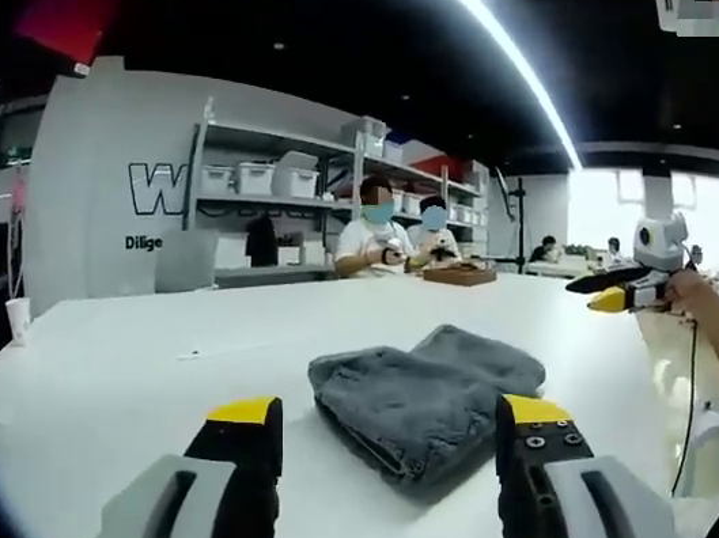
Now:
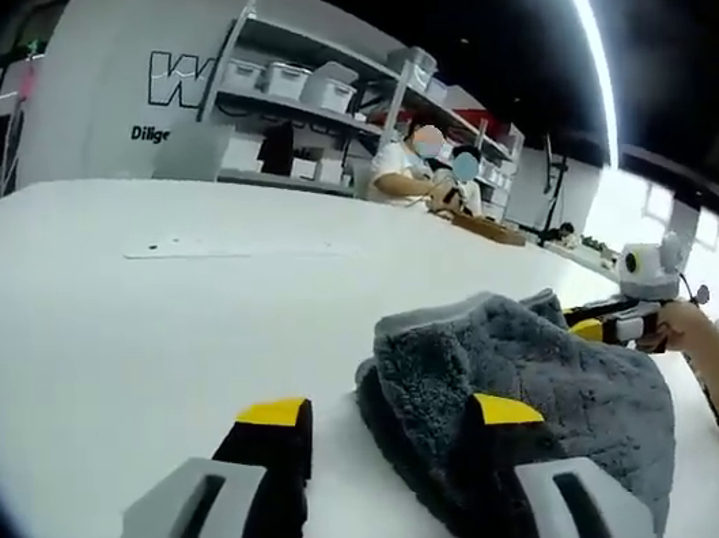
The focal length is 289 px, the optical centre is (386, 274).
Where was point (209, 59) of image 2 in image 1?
[182, 165]
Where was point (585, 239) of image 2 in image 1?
[568, 248]
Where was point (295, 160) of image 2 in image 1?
[280, 249]
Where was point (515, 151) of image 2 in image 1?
[483, 185]
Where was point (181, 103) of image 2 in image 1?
[165, 211]
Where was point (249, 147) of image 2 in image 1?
[236, 245]
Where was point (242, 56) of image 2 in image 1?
[211, 160]
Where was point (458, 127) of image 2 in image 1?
[422, 179]
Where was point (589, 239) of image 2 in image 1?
[572, 247]
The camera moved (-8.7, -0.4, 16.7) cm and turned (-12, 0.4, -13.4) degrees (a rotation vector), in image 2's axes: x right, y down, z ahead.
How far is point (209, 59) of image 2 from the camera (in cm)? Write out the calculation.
Match in image 1: (182, 165)
Lens distortion: too large to triangulate
Depth ≈ 150.1 cm
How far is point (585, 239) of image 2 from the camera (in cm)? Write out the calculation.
Match in image 1: (568, 248)
Lens distortion: too large to triangulate
Depth ≈ 316.4 cm
